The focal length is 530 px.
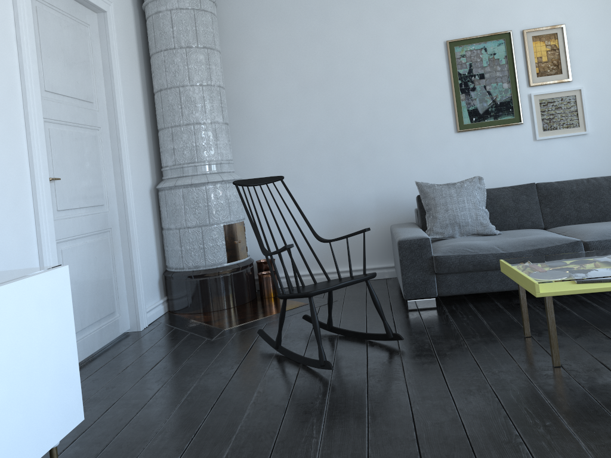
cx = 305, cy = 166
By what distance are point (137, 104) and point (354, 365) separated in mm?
2742

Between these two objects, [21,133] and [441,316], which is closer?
[21,133]

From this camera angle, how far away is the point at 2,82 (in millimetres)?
2670

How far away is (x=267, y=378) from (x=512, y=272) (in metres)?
1.34

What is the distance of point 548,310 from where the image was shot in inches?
92.5

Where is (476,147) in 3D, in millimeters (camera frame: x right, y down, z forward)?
(1498, -165, 4604)

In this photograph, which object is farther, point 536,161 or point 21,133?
point 536,161

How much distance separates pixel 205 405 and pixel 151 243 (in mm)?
2087

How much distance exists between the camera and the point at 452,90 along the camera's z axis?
4613 millimetres

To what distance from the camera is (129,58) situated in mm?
4232

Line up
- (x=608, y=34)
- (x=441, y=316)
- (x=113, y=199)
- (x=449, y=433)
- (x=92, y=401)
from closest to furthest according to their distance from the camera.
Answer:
(x=449, y=433) < (x=92, y=401) < (x=441, y=316) < (x=113, y=199) < (x=608, y=34)

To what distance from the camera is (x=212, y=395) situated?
2.47 meters

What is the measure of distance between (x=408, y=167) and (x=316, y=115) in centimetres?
95

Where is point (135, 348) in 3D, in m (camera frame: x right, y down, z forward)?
(-1.10, 1.17, 3.38)

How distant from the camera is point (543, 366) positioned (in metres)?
2.37

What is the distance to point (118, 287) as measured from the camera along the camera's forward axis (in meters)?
3.72

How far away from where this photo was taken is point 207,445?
78.7 inches

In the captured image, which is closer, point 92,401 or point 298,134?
point 92,401

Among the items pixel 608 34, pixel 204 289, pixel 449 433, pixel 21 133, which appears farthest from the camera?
pixel 608 34

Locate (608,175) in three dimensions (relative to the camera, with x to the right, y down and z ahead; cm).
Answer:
(258, 7, 448)

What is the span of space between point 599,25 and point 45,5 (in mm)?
4310

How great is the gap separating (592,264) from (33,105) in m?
9.09

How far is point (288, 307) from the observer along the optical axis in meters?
4.00
